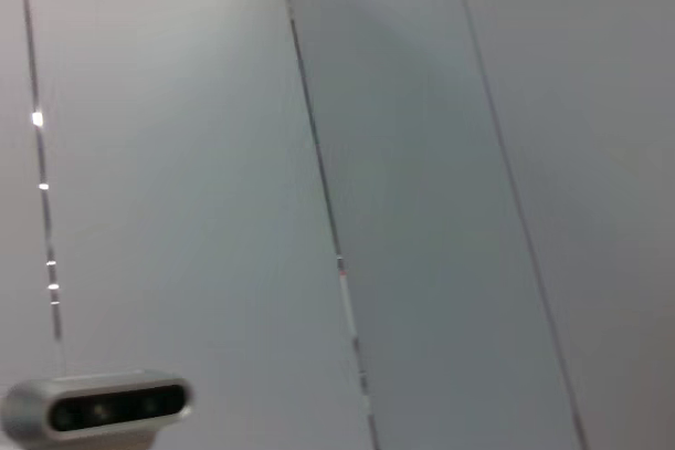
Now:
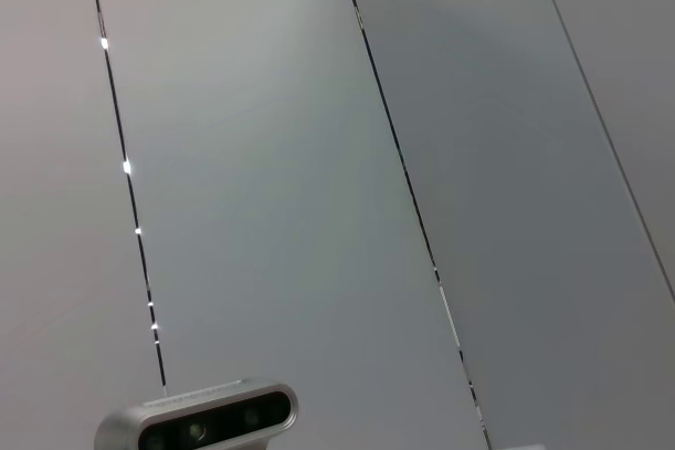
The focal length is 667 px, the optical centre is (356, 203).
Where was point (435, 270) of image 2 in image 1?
[339, 258]
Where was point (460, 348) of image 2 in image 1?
[355, 337]
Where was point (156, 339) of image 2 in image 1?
[54, 300]
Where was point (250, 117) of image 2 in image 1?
[173, 89]
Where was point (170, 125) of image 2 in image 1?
[89, 86]
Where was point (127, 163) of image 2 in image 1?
[39, 114]
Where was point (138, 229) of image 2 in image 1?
[44, 184]
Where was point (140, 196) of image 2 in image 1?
[51, 154]
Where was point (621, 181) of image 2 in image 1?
[512, 196]
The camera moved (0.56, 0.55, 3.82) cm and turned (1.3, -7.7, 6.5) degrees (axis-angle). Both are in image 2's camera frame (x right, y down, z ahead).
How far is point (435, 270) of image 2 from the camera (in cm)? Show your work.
In image 1: (339, 258)
Lens distortion: small
With the camera's turn undone = (339, 258) rotated by (-1.3, 7.7, -6.5) degrees = (436, 270)
Disparity in x = 436 - 435 = 1 px, too small to triangulate
Depth by eye ≈ 97.0 cm
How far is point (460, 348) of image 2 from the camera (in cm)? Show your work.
In image 1: (355, 337)
Lens distortion: small
With the camera's turn undone = (355, 337) rotated by (-1.3, 7.7, -6.5) degrees = (462, 348)
Disparity in x = 462 - 460 = 2 px, too small to triangulate
Depth by eye ≈ 94.1 cm
